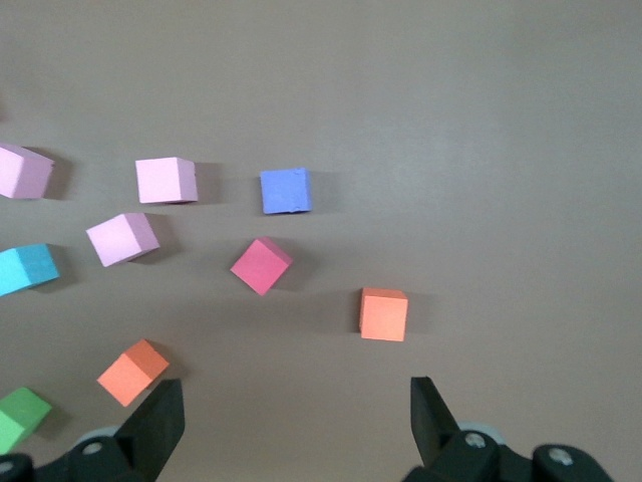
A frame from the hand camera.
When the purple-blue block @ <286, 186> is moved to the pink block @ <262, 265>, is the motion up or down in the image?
down
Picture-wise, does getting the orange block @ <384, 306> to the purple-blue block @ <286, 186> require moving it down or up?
up
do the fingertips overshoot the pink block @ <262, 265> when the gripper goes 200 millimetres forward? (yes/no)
no
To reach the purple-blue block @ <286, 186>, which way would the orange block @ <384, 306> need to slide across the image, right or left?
left
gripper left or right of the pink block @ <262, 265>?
right
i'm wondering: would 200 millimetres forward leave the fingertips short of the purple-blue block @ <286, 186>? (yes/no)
yes
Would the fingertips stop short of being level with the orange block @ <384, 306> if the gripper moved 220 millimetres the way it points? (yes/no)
yes
